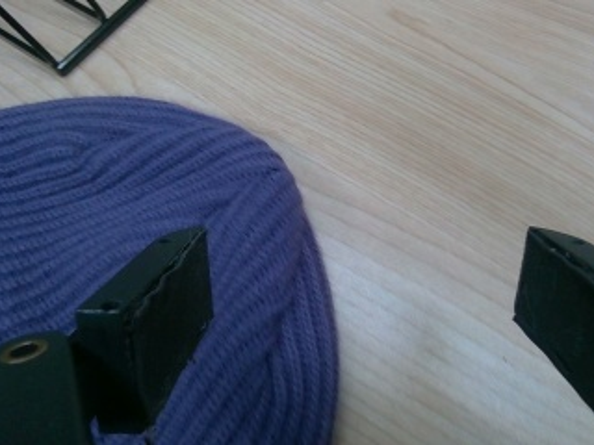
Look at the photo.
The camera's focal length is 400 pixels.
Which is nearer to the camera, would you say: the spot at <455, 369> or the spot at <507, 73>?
the spot at <455, 369>

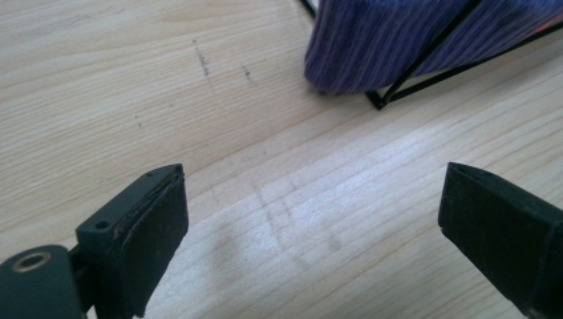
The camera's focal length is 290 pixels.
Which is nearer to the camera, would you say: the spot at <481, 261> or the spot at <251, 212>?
the spot at <481, 261>

